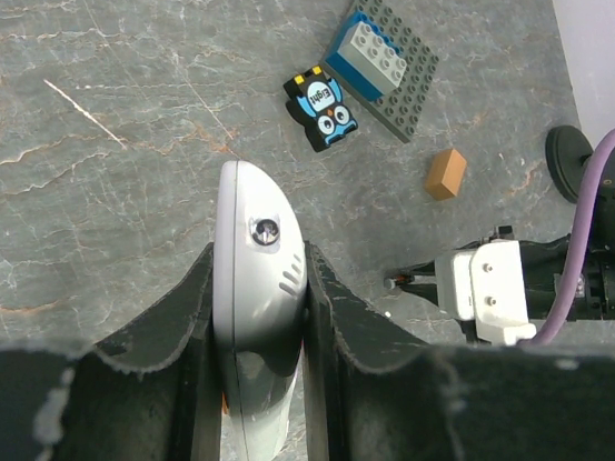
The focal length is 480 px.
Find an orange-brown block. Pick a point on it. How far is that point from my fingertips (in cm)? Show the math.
Where the fingertips would meet: at (264, 257), depth ≈ 14.9 cm
Orange-brown block: at (446, 173), depth ≈ 49.7 cm
Ahead = object depth − fingertip depth = 49.7 − 14.9 = 34.8 cm
Right of the fingertips ≈ 18.3 cm
Down from the fingertips ≈ -4.1 cm
Distance = √(ahead² + right² + down²) = √(34.8² + 18.3² + (-4.1)²) = 39.5 cm
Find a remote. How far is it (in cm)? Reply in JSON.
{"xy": [260, 250], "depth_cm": 10.4}
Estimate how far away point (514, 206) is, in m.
0.594
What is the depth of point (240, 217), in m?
0.105
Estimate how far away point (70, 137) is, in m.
0.326
